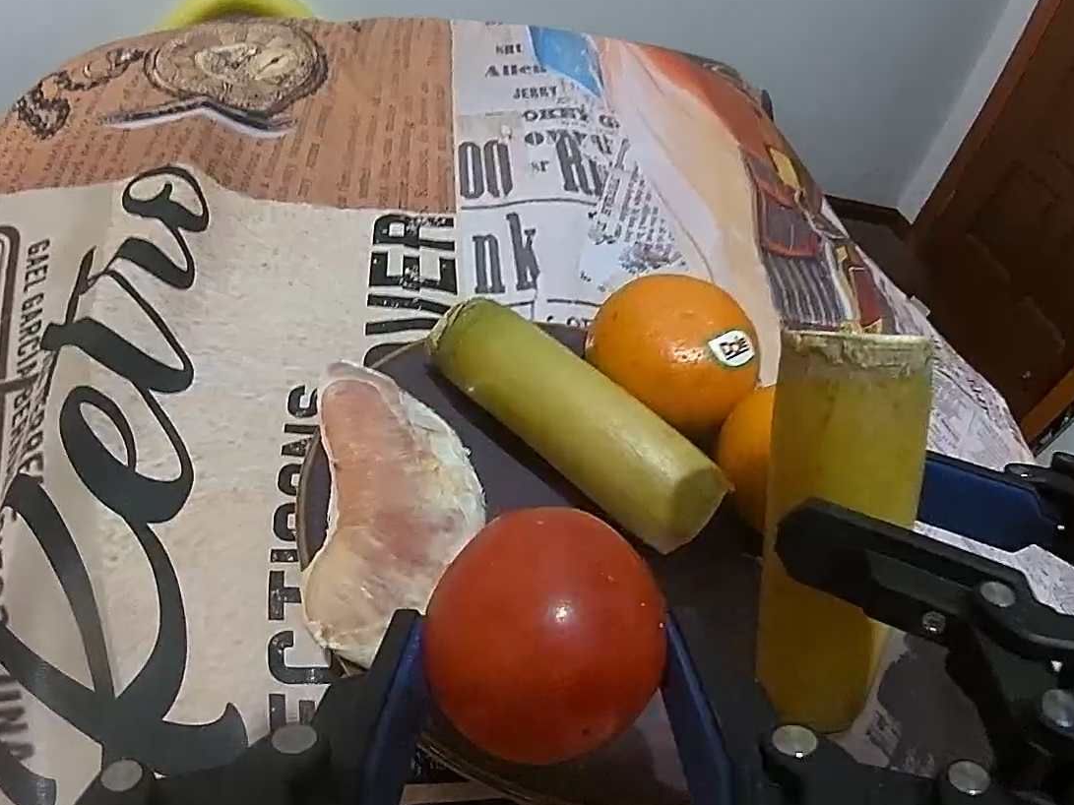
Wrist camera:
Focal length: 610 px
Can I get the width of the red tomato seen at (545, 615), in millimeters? 46 millimeters.
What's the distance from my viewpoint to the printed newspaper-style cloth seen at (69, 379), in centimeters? 16.2 centimeters.
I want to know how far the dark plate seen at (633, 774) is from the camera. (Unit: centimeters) 13.9 centimeters.
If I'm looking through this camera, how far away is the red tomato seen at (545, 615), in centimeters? 9.7 centimeters.
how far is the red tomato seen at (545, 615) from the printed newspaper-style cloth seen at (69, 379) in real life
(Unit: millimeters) 188 millimeters.
